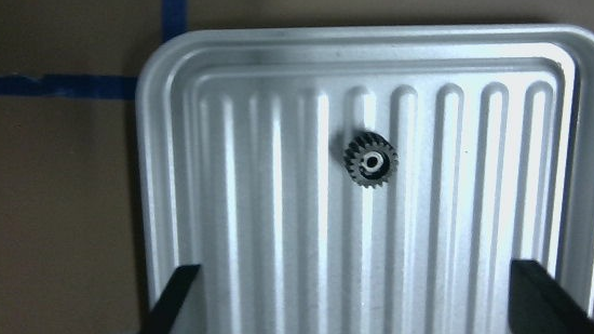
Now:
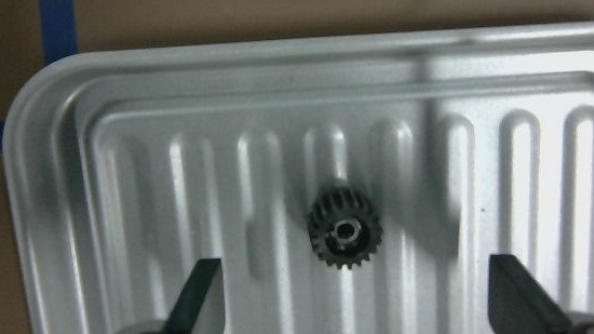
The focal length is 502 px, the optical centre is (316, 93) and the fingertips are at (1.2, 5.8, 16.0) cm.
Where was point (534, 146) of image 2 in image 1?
[504, 108]
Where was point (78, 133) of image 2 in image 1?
[184, 88]
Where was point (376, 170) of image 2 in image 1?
[394, 120]
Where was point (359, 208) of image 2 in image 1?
[383, 146]
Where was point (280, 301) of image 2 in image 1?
[319, 213]
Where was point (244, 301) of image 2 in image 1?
[293, 213]
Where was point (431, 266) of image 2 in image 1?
[427, 191]
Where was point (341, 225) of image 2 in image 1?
[369, 157]
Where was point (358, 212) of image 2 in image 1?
[382, 148]
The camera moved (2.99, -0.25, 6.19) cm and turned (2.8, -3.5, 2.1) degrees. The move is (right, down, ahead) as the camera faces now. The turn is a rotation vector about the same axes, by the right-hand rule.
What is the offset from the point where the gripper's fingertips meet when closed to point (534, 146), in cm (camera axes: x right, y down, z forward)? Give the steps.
In image 1: (504, 108)
Lens distortion: small
Without the rotation = (504, 108) rotated by (-2.8, 3.5, -2.1) degrees = (541, 126)
Shift in y = 126 - 146 = -20 px
Pixels from centre = 126 - 93 = 33 px
Depth = (focal length × move down - pixels from centre × move ahead) / shift = (502 × (-0.25) - 33 × 6.19) / (-20) = (-125.5 - 204.27) / (-20) = -329.77 / (-20) = 16.5 cm
Right of the camera = (x - centre x) × depth / focal length = (534 - 316) × 16.5 / 502 = 7.2 cm
Down from the camera = (y - centre y) × depth / focal length = (146 - 93) × 16.5 / 502 = 1.7 cm
Offset = (right, down, depth) - fingertips = (7.2, 1.7, 16.5) - (1.2, 5.8, 16.0) = (6.0, -4.1, 0.5) cm
Would the fingertips close on that exact spot? no
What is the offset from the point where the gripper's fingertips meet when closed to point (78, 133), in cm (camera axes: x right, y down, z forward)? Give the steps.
In image 1: (184, 88)
Lens distortion: small
Without the rotation = (184, 88) rotated by (-2.8, 3.5, -2.1) degrees = (217, 117)
Shift in x = 217 - 78 = 139 px
Pixels from centre = 217 - 316 = -99 px
Depth = (focal length × move right - pixels from centre × move ahead) / shift = (502 × 2.99 - (-99) × 6.19) / 139 = (1500.98 - (-612.81)) / 139 = 2113.79 / 139 = 15.2 cm
Right of the camera = (x - centre x) × depth / focal length = (78 - 316) × 15.2 / 502 = -7.2 cm
Down from the camera = (y - centre y) × depth / focal length = (133 - 93) × 15.2 / 502 = 1.2 cm
Offset = (right, down, depth) - fingertips = (-7.2, 1.2, 15.2) - (1.2, 5.8, 16.0) = (-8.4, -4.6, -0.8) cm
Would the fingertips close on that exact spot? no
